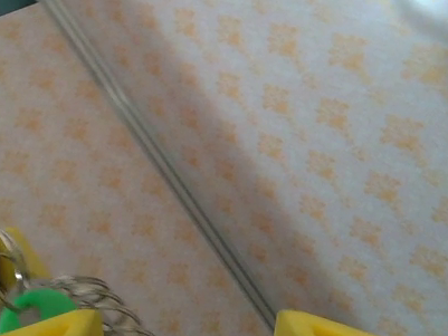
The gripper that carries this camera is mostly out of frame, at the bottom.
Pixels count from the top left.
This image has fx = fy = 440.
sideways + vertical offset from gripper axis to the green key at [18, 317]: left by 5.3 centimeters, then down by 2.7 centimeters
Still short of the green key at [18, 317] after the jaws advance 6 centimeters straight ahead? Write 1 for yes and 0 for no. 0
